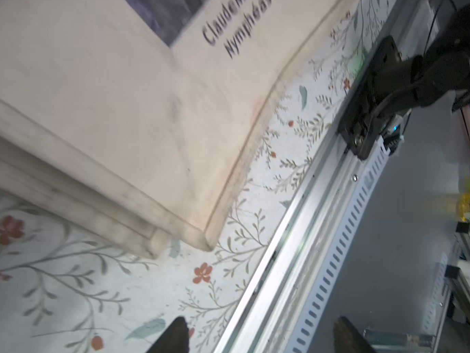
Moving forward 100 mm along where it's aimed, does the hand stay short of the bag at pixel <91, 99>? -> No.
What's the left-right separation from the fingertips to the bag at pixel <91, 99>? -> 90 mm to the left.
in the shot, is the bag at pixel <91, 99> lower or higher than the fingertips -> Higher.
